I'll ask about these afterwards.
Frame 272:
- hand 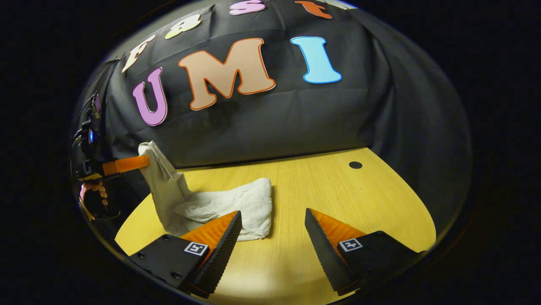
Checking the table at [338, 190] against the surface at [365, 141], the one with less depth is the table at [338, 190].
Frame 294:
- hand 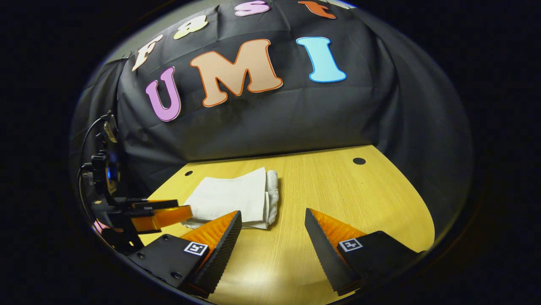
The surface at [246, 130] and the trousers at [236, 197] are 295 mm apart.
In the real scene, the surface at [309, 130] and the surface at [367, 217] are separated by 402 mm, point to point.
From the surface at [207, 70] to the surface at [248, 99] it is 231 mm.
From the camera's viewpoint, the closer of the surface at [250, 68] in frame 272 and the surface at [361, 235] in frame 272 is the surface at [361, 235] in frame 272.
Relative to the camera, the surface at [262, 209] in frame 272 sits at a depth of 303 mm.
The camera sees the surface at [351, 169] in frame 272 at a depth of 416 mm.
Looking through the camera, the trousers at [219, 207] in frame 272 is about 336 mm away.
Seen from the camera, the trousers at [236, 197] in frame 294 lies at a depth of 382 mm.
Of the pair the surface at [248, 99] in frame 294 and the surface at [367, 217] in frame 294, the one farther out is the surface at [248, 99] in frame 294.
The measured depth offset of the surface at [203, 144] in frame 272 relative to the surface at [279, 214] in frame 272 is 193 mm.
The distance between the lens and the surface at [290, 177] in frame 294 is 443 mm.
